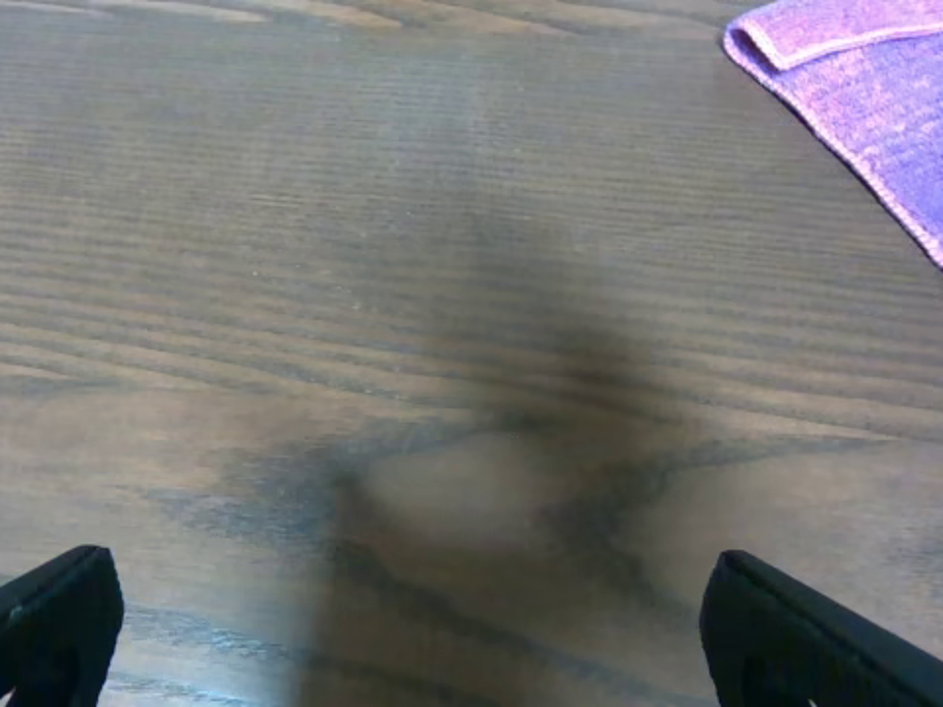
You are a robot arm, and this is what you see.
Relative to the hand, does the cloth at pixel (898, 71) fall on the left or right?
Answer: Hmm, right.
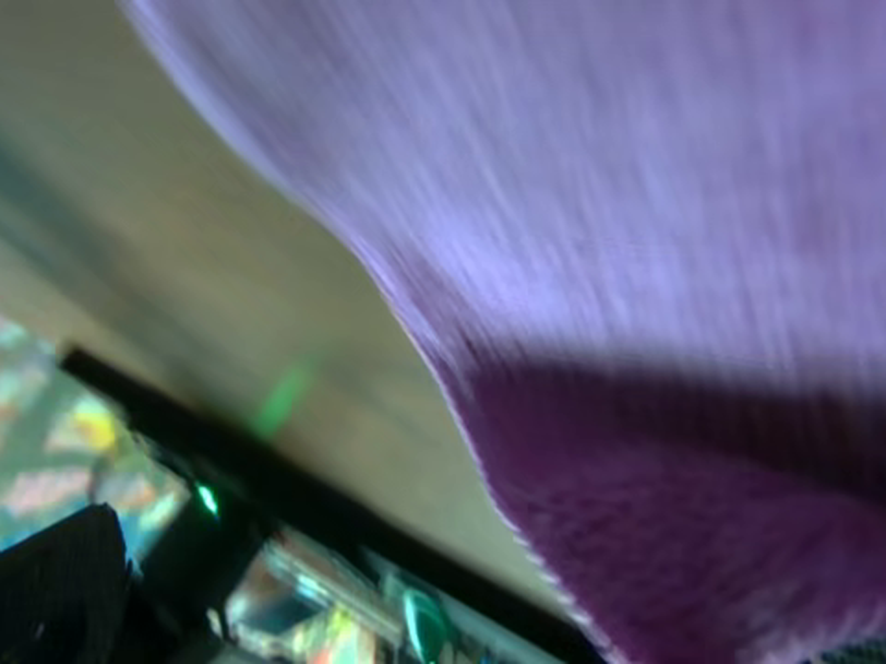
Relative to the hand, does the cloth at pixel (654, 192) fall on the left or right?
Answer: Hmm, right.
